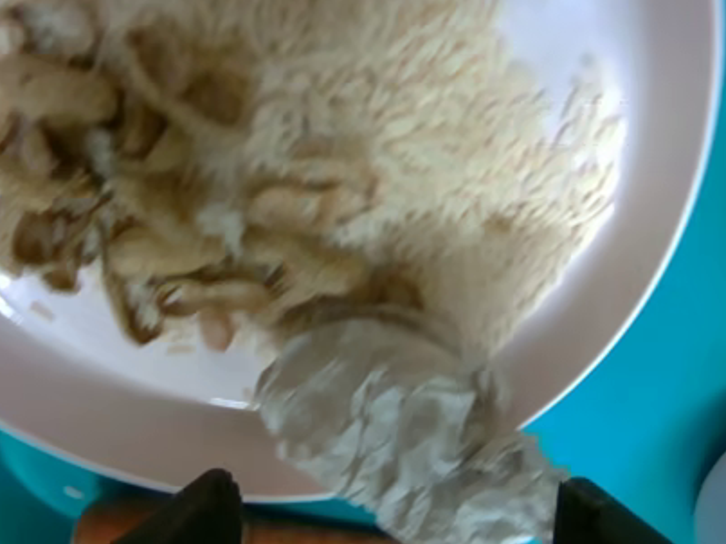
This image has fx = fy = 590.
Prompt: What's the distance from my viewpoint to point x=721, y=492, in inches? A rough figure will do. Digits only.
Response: 6

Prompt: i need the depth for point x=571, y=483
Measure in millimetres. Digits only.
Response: 86

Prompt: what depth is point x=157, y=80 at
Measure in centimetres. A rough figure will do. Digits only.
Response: 11

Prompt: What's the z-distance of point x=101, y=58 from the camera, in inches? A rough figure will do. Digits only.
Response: 4

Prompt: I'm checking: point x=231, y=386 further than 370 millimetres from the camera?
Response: no

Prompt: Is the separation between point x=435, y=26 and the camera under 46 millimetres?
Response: no

